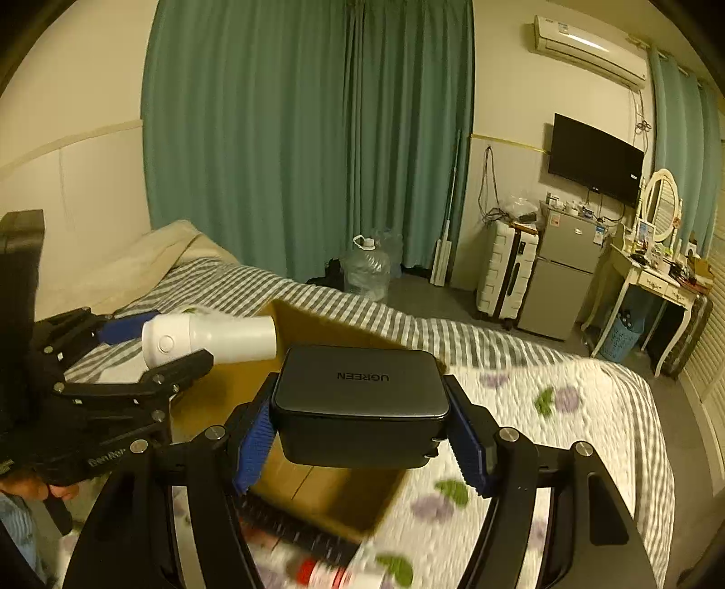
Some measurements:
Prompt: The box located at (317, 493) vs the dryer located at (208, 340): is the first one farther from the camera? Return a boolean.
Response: true

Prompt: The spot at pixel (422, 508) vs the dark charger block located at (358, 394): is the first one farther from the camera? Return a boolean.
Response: true

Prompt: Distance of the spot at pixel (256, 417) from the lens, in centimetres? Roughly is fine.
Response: 8

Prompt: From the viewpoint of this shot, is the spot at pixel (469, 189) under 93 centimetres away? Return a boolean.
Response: false

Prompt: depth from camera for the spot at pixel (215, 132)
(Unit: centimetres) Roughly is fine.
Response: 95

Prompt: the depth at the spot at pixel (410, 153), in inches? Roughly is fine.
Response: 72

